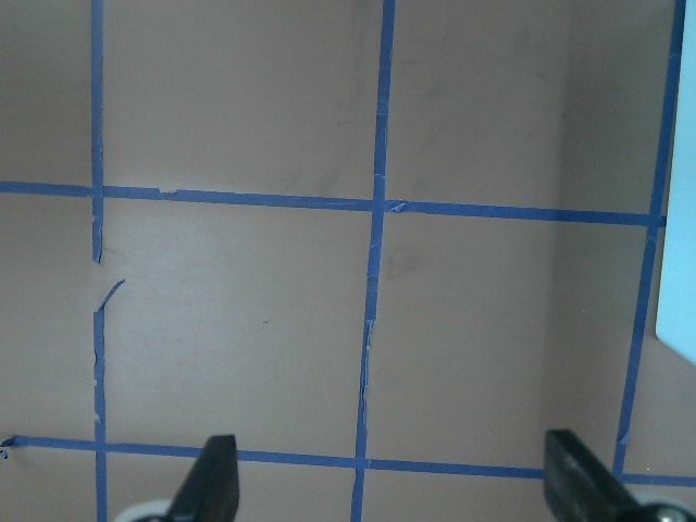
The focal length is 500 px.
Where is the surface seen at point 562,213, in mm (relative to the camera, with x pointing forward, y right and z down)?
(434, 179, -38)

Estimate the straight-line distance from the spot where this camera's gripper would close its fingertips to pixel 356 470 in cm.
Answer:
34.3

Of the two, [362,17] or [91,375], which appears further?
[91,375]

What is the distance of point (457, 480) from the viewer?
472 millimetres

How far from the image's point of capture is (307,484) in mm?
476

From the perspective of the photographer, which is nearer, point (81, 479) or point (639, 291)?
point (639, 291)

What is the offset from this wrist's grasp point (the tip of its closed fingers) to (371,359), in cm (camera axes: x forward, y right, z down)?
(29.7, 0.4, 3.3)

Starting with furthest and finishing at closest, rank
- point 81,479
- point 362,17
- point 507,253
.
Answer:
point 81,479 → point 507,253 → point 362,17

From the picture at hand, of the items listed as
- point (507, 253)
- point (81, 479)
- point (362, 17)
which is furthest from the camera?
point (81, 479)

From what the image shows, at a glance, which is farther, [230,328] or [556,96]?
[230,328]

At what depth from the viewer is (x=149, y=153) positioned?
43.3 centimetres

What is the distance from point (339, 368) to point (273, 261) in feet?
0.375

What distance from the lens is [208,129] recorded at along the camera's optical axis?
429mm

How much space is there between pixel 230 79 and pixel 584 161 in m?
0.308

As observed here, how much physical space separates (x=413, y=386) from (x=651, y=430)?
22.4 centimetres

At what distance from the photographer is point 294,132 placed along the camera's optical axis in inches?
16.85

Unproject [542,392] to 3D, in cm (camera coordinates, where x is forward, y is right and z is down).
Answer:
(45.8, 17.1, 12.3)

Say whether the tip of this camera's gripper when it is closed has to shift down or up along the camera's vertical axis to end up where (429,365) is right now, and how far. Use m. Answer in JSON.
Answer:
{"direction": "down", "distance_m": 0.038}

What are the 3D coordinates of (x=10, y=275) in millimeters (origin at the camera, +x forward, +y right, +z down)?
(451, -310, 16)

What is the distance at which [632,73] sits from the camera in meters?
0.415

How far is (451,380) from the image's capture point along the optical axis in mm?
458

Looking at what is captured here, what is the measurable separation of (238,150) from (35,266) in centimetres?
21.3

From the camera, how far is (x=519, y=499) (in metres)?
0.474

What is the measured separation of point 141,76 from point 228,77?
2.90 inches

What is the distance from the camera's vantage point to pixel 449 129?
42.5cm

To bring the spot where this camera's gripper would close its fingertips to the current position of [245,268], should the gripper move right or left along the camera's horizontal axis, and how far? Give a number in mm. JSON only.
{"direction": "left", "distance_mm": 108}

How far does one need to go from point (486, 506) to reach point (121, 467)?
349 mm
